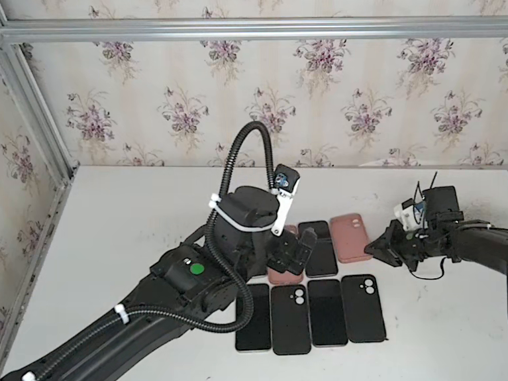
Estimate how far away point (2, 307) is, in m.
1.00
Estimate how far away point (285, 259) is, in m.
0.69
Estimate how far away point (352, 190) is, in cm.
121.8
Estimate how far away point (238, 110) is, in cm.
117.5
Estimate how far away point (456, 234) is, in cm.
78.9
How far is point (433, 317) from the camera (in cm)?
97.3
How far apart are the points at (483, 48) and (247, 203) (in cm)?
78.8
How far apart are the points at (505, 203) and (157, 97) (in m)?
0.89
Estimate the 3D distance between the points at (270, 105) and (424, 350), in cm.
65.5
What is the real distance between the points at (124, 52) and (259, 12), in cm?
31.6
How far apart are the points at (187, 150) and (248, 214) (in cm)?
75.1
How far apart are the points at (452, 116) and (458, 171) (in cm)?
15.2
